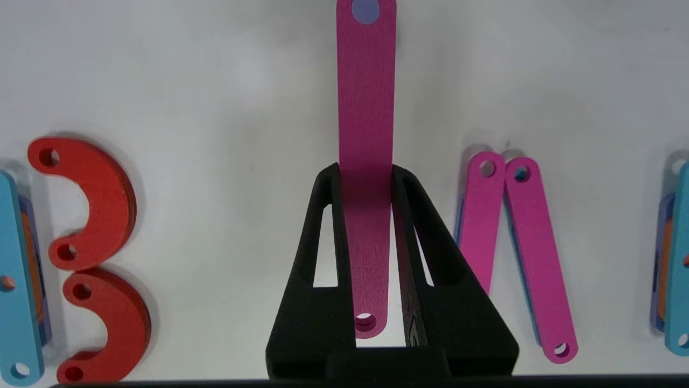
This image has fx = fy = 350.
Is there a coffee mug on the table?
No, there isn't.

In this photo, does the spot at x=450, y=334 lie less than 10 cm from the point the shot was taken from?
Yes.

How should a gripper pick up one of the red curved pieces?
Grip it across the middle of the curve.

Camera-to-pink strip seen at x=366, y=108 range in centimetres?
11 cm.

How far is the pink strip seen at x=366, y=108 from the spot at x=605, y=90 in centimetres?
16 cm.

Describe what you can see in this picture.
A black gripper holds a long flat piece with rounded ends over a pale surface. Two red curved pieces lie on the left, and two more pink strips sit on the right. Blue pieces with holes are partly visible at both side edges.

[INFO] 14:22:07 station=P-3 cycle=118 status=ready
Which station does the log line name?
The log line names station P-3.

